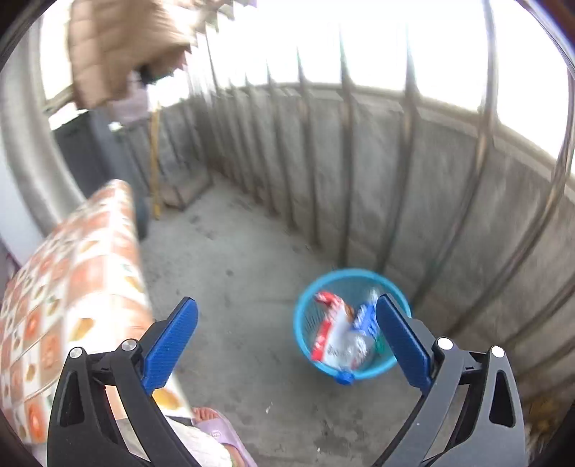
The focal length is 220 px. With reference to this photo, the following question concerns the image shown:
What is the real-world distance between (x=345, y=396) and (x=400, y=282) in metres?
0.420

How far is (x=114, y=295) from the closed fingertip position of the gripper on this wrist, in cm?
24.7

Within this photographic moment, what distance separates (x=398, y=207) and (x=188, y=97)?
5.399 ft

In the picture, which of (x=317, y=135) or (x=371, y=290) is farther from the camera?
(x=317, y=135)

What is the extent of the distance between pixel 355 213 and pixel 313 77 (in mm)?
482

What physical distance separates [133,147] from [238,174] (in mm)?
893

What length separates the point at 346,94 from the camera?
44.1cm

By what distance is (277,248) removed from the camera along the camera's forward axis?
2.944ft

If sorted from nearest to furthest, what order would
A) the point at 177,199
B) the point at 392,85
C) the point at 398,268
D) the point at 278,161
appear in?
the point at 392,85, the point at 398,268, the point at 278,161, the point at 177,199

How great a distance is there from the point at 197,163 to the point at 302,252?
1166mm

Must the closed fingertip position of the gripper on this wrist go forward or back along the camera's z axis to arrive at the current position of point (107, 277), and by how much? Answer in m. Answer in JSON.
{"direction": "forward", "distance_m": 0.106}

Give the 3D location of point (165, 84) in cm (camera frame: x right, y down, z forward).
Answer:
(-87.3, -110.4, 112.8)

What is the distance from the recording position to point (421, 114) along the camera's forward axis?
0.352 m

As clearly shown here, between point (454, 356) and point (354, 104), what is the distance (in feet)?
1.790

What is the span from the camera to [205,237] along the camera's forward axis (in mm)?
995

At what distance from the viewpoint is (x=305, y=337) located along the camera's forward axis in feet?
1.400

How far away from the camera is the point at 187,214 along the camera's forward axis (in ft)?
3.797

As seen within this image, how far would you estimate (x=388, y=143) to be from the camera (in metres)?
0.511

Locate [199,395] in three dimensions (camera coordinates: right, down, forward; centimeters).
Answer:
(-25.6, 46.1, 49.1)

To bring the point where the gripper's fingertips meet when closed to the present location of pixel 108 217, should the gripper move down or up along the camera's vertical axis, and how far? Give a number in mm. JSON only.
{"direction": "up", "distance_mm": 80}

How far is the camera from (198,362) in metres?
0.570

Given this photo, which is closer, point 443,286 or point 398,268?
point 443,286

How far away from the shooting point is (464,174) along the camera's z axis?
0.376 metres

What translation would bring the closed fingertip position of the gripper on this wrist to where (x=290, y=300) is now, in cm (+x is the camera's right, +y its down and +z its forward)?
(1.1, 17.1, 59.0)

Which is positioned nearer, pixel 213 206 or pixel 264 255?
pixel 264 255

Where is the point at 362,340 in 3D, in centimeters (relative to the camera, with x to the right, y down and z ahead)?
(14.4, 19.5, 37.4)

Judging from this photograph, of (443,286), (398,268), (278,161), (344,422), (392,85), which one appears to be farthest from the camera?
(278,161)
